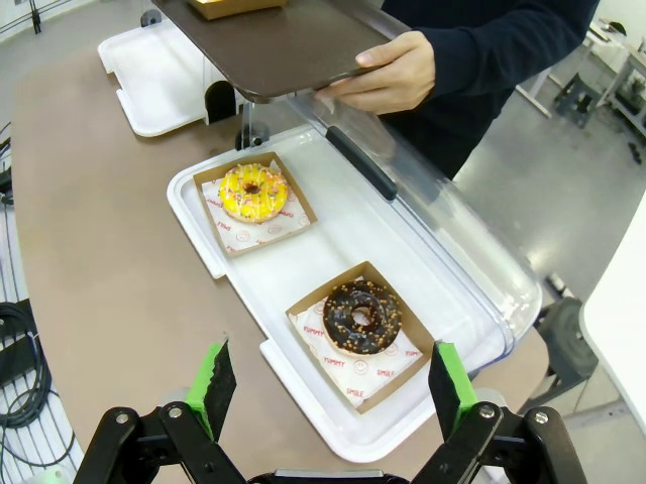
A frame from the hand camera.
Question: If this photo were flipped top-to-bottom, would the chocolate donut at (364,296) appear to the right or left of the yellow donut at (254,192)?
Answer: right

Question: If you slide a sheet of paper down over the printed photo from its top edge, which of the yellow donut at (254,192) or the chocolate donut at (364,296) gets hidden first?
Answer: the yellow donut

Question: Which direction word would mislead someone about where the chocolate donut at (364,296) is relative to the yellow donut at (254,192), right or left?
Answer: left

